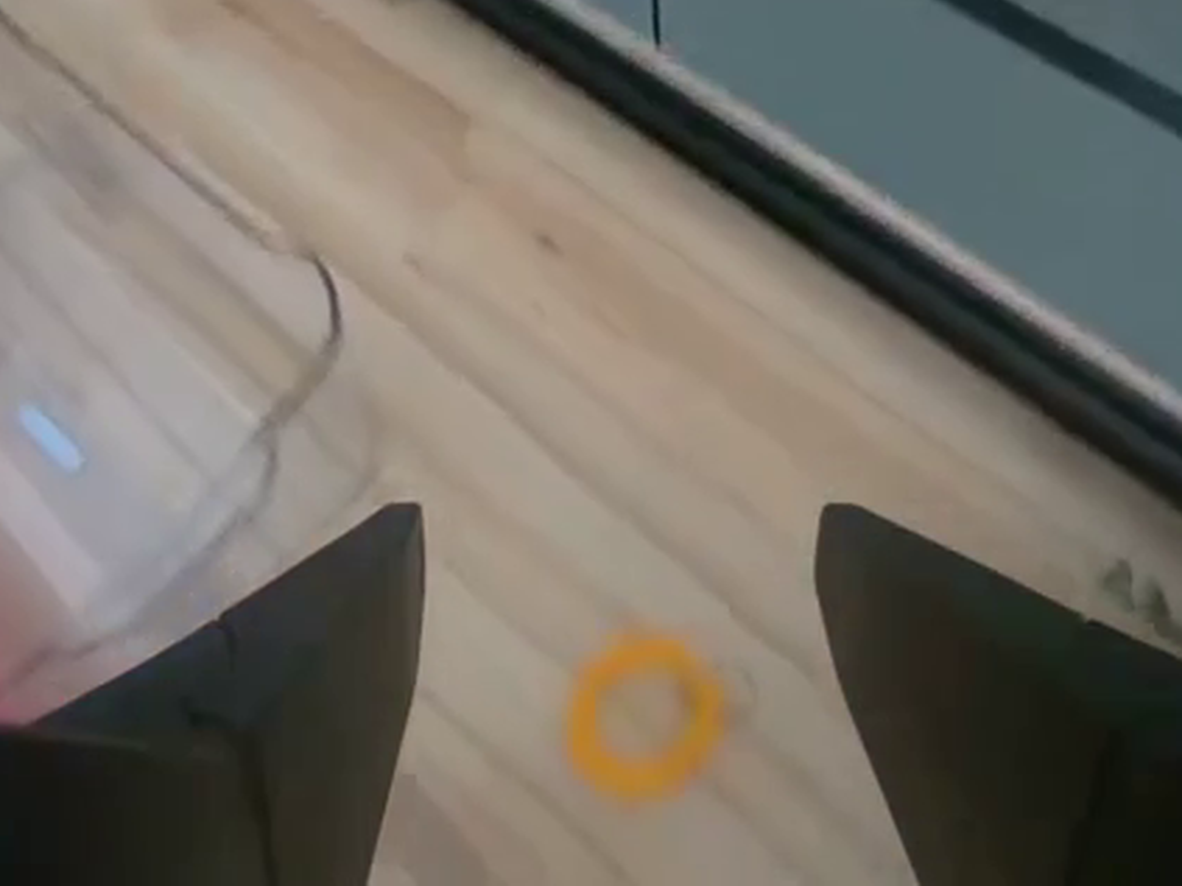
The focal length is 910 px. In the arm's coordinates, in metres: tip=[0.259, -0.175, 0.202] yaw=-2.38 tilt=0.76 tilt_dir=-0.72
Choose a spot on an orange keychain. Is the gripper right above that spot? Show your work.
Orange keychain: at (641, 714)
Going straight down, the gripper lands at: (623, 690)
Gap right in the image: about 0.007 m
Gap up in the image: about -0.008 m
Image right, in the arm's axes = (cos(yaw), sin(yaw)) = (cos(-2.38), sin(-2.38)) = (-0.724, -0.690)
Image up, in the arm's axes = (-sin(yaw), cos(yaw)) = (0.690, -0.724)
Move = gap right * image right + gap up * image up = 0.007 * (-0.724, -0.690) + (-0.008) * (0.690, -0.724) = (-0.011, 0.001) m
New position = tip + move = (0.259, -0.175) + (-0.011, 0.001) = (0.248, -0.174) m
Distance to move = sqrt((-0.011)^2 + 0.001^2) = 0.011 m
Lined up (within 0.02 m)? 0.011 < 0.02, so yes
